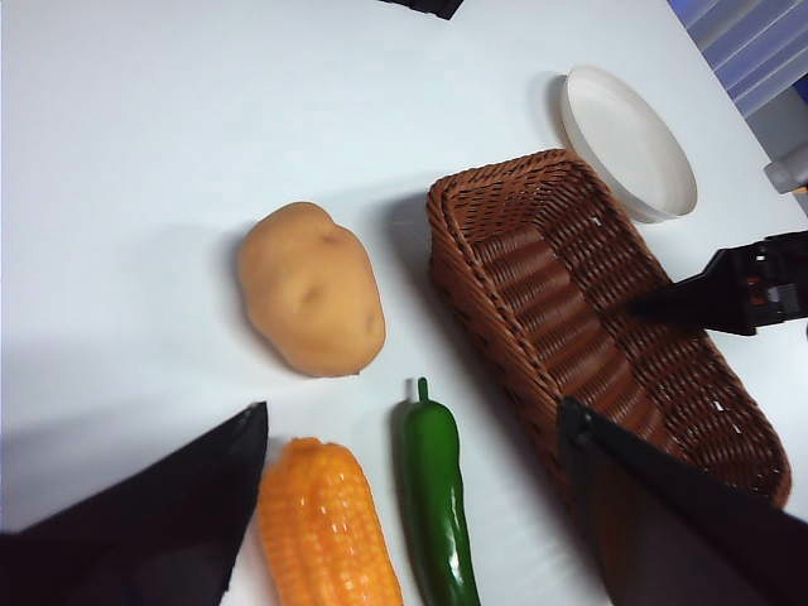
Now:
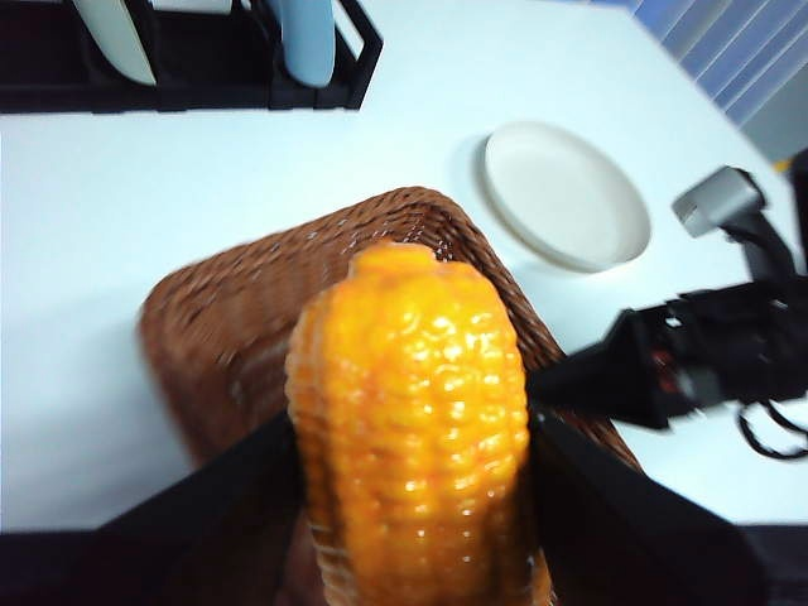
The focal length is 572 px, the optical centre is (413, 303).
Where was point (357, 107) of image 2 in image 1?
[448, 18]
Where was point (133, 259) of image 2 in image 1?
[257, 110]
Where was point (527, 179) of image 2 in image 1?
[594, 125]
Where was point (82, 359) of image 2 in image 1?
[216, 196]
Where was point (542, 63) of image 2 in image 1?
[599, 24]
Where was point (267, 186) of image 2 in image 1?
[373, 72]
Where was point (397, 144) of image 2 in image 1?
[483, 63]
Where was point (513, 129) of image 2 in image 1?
[585, 74]
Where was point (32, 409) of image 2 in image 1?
[171, 233]
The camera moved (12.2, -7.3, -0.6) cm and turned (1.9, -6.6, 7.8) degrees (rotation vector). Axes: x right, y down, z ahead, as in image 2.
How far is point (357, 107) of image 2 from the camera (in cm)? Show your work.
Same point in image 1: (448, 18)
Lens distortion: small
Without the rotation = (448, 18) rotated by (-1.9, 6.6, -7.8) degrees = (476, 32)
Parallax in x = 476 − 357 = 119 px
Pixels from centre = 476 − 413 = 63 px
Depth = (focal length × move right − pixels from centre × move ahead) ÷ parallax = (572 × 12.2 − 63 × (-0.6)) ÷ 119 = (6978.4 − (-37.8)) ÷ 119 = 7016.2 ÷ 119 = 59.0 cm
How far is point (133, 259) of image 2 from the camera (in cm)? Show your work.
Same point in image 1: (257, 110)
Lens distortion: small
Without the rotation = (257, 110) rotated by (-1.9, 6.6, -7.8) degrees = (305, 153)
Parallax in x = 305 − 133 = 172 px
Pixels from centre = 305 − 413 = -108 px
Depth = (focal length × move right − pixels from centre × move ahead) ÷ parallax = (572 × 12.2 − (-108) × (-0.6)) ÷ 172 = (6978.4 − 64.8) ÷ 172 = 6913.6 ÷ 172 = 40.2 cm
